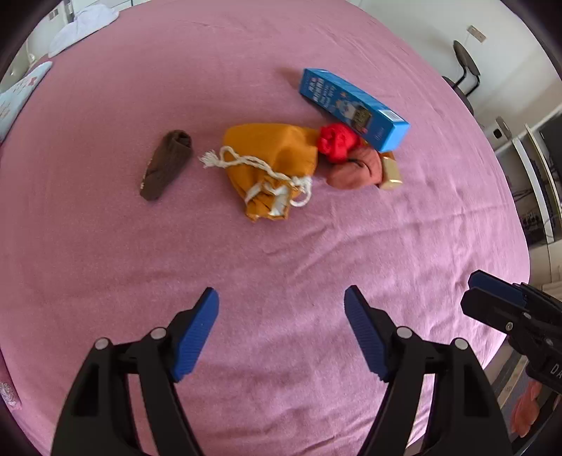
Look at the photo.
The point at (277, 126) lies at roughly 22.0 centimetres from the camera.
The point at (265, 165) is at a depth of 19.8 centimetres.
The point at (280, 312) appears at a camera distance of 21.3 centimetres.
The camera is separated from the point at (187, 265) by 20.8 centimetres.
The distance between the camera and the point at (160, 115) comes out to 23.9 centimetres.
